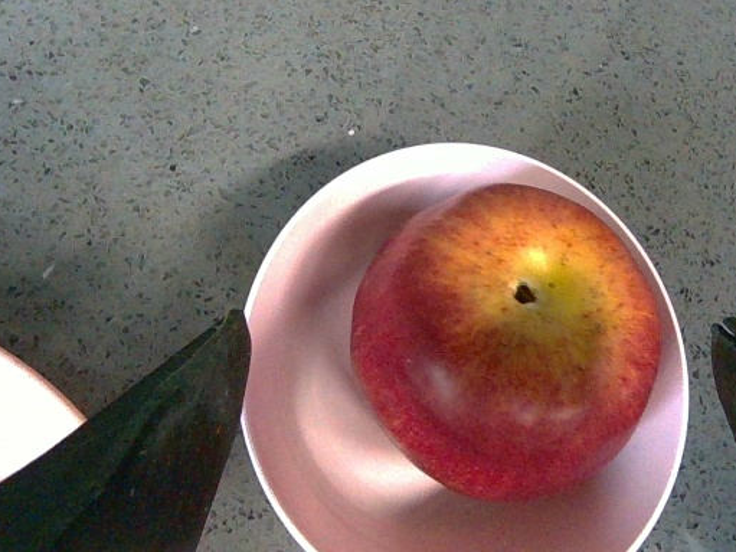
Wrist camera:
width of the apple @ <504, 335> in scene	7 centimeters
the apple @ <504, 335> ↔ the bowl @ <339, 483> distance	7 centimeters
